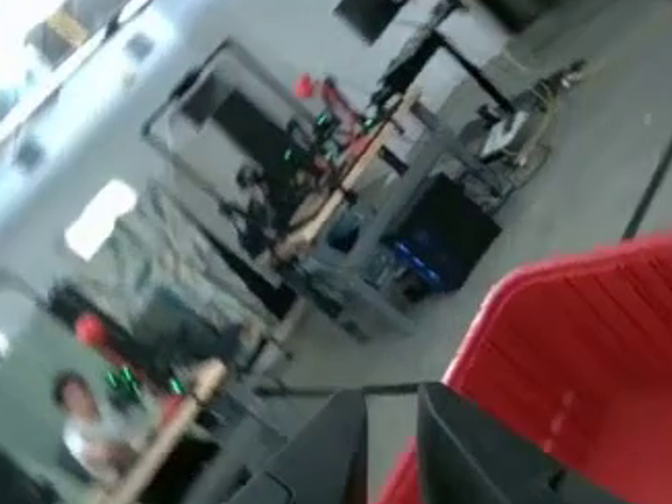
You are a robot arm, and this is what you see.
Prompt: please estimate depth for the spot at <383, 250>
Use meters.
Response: That's 3.80 m.

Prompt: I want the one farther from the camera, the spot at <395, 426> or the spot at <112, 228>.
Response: The more distant is the spot at <112, 228>.

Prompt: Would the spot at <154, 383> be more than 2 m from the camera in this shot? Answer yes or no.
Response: Yes.

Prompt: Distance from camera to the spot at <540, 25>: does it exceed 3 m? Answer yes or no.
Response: Yes.

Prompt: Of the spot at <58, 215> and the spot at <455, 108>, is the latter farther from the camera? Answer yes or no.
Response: Yes.

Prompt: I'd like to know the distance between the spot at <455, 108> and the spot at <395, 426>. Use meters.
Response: 2.46 m

